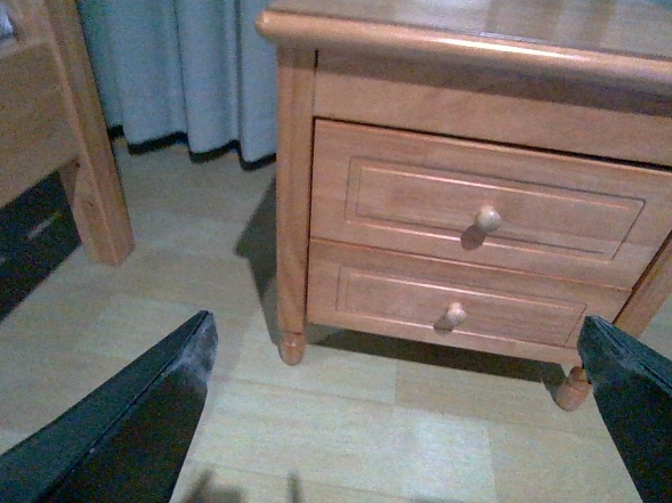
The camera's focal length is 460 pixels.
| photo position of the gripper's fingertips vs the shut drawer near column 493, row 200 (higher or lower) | lower |
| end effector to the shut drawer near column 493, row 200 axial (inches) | 13.2 |
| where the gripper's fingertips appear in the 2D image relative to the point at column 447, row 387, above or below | above |
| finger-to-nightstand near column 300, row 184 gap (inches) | 15.1 |
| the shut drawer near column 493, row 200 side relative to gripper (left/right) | right |
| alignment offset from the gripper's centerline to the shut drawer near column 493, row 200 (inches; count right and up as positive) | [5.1, -5.0] |
